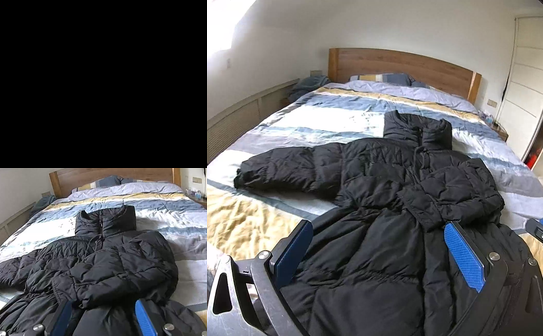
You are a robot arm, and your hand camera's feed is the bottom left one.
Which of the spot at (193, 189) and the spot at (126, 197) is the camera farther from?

It's the spot at (193, 189).

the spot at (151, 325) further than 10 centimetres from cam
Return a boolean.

False

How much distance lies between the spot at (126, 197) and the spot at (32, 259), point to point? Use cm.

It's about 113.3 centimetres.

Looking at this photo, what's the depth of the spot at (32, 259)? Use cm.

51.5 centimetres or so.

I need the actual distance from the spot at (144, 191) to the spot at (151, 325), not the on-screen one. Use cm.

approx 153.7 centimetres

